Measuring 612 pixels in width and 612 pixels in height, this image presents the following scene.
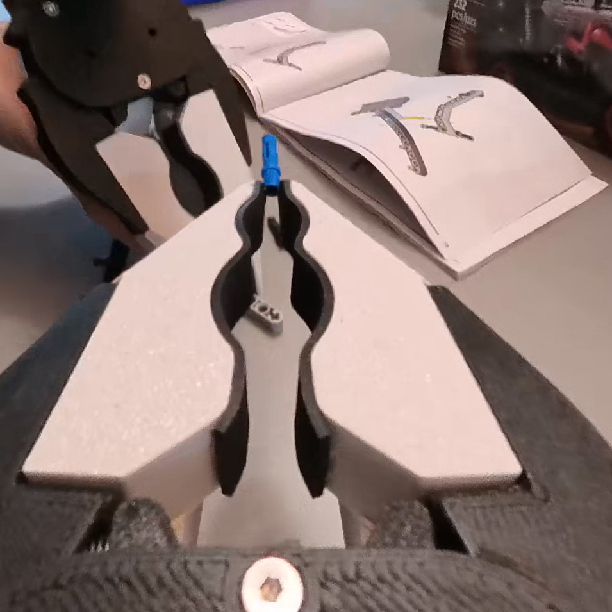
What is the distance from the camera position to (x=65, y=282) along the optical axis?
0.27 meters

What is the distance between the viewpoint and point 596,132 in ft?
1.09

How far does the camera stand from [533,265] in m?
0.28

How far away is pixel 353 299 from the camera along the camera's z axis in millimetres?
93

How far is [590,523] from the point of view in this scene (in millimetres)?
66

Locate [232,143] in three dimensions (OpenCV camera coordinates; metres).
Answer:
(-0.035, -0.078, 0.232)

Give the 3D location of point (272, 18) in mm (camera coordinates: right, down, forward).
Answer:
(-36, -302, 497)

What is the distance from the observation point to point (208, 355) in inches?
3.19

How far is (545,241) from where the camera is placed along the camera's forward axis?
28.6 cm

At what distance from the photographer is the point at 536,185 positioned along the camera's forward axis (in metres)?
0.30

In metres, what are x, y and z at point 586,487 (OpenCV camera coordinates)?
(0.033, 0.021, 0.069)

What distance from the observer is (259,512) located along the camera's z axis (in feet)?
0.65
